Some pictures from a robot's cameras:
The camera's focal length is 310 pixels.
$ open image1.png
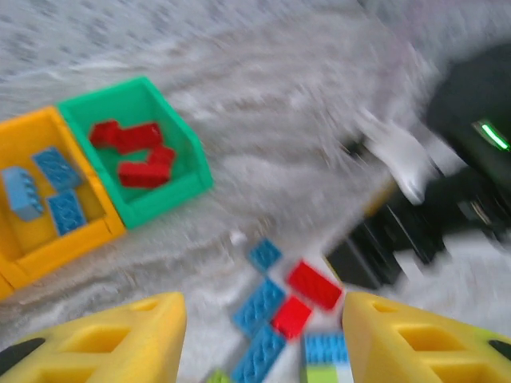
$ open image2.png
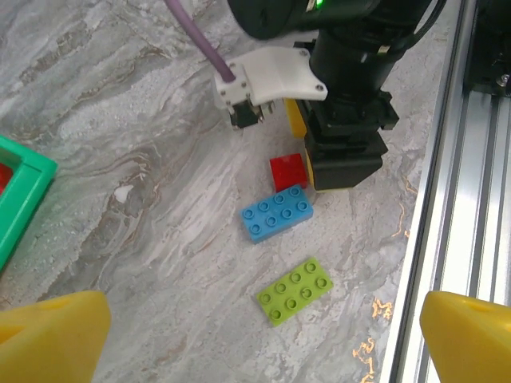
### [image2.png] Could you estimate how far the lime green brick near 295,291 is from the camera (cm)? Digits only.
27.6

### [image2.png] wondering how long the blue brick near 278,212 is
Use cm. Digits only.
6.5

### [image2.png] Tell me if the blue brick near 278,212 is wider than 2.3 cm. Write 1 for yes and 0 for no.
1

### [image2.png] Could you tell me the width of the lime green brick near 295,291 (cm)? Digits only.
3.2

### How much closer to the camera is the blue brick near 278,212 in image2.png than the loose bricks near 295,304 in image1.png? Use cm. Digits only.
5.2

